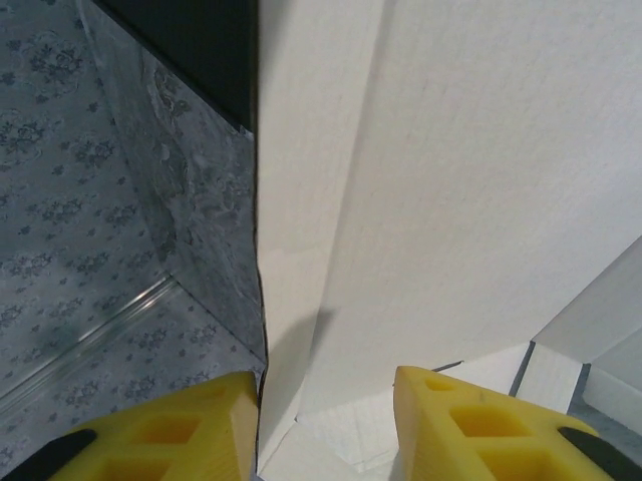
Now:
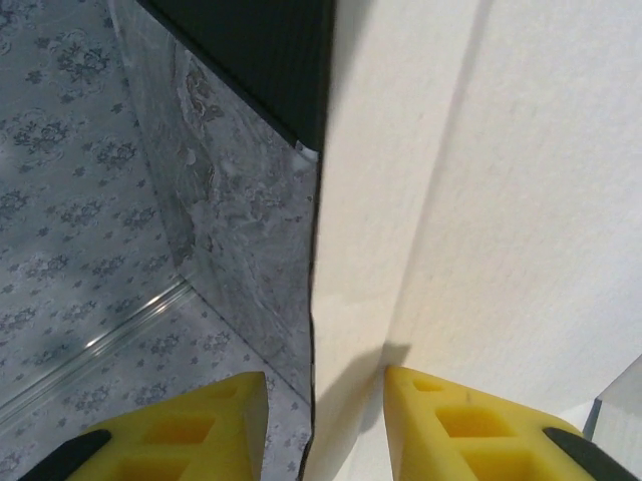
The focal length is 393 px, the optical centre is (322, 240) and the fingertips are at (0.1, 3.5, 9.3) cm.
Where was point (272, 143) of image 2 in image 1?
[236, 134]
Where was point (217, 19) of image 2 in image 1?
[163, 17]
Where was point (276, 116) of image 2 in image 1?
[227, 109]
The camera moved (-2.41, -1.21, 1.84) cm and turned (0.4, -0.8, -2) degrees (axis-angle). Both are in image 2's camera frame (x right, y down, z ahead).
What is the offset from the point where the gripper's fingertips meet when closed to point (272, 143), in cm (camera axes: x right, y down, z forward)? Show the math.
Match in image 1: (236, 134)
Lens distortion: small
Without the rotation = (236, 134) rotated by (-0.4, 0.8, 2) degrees = (246, 134)
Parallax in x = 246 − 272 = -26 px
Pixels from centre = 246 − 322 = -76 px
Depth = (focal length × move right − pixels from centre × move ahead) ÷ parallax = (393 × (-2.41) − (-76) × 1.84) ÷ (-26) = (-947.13 − (-139.84)) ÷ (-26) = -807.29 ÷ (-26) = 31.0 cm
Right of the camera = (x − centre x) × depth ÷ focal length = (272 − 322) × 31.0 ÷ 393 = -3.9 cm
Down from the camera = (y − centre y) × depth ÷ focal length = (143 − 240) × 31.0 ÷ 393 = -7.7 cm
From the fingertips = (right, down, depth) − fingertips = (-3.9, -7.7, 31.0) − (0.1, 3.5, 9.3) = (-4.0, -11.2, 21.7) cm
Between the fingers? no
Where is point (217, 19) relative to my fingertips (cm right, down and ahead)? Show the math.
Match in image 1: (163, 17)
Lens distortion: small
Without the rotation = (163, 17) rotated by (-0.4, 0.8, 2) degrees = (178, 17)
Parallax in x = 178 − 217 = -39 px
Pixels from centre = 178 − 322 = -144 px
Depth = (focal length × move right − pixels from centre × move ahead) ÷ parallax = (393 × (-2.41) − (-144) × 1.84) ÷ (-39) = (-947.13 − (-264.96)) ÷ (-39) = -682.17 ÷ (-39) = 17.5 cm
Right of the camera ≈ -4.7 cm
Down from the camera ≈ -10.0 cm
From the fingertips = (right, down, depth) − fingertips = (-4.7, -10.0, 17.5) − (0.1, 3.5, 9.3) = (-4.8, -13.5, 8.2) cm
Between the fingers? no
